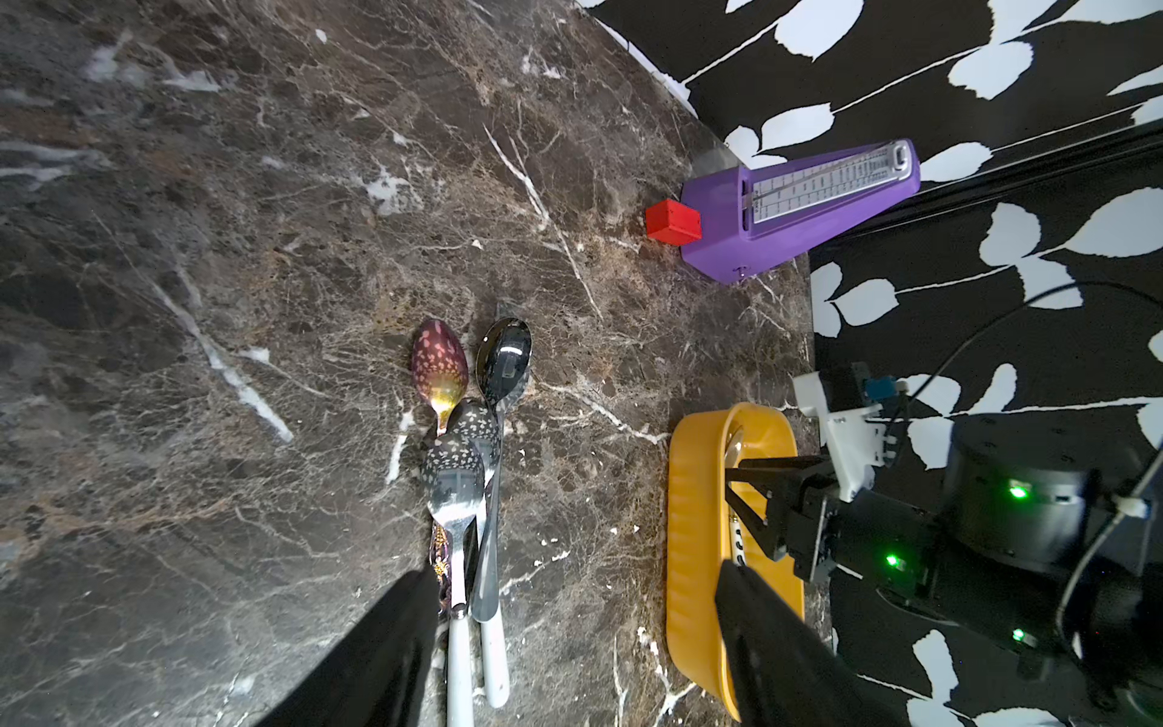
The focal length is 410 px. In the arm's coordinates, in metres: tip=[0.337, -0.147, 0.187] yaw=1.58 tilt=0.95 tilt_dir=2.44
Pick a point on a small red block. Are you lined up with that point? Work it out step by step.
Small red block: at (672, 220)
Where the gripper would land if lowered vertically: (358, 503)
Gap right in the image ≈ 0.254 m
Gap up in the image ≈ 0.229 m
Image right, in the arm's axes = (cos(yaw), sin(yaw)) = (cos(1.58), sin(1.58)) = (-0.009, 1.000)
Image up, in the arm's axes = (-sin(yaw), cos(yaw)) = (-1.000, -0.009)
Move = gap right · image right + gap up · image up = 0.254 · (-0.009, 1.000) + 0.229 · (-1.000, -0.009) = (-0.231, 0.252) m
Target = tip + move = (0.337, -0.147) + (-0.231, 0.252) = (0.106, 0.105) m
Distance to move = √((-0.231)² + 0.252²) = 0.342 m
Lined up (within 0.02 m)? 0.342 ≥ 0.02, so no
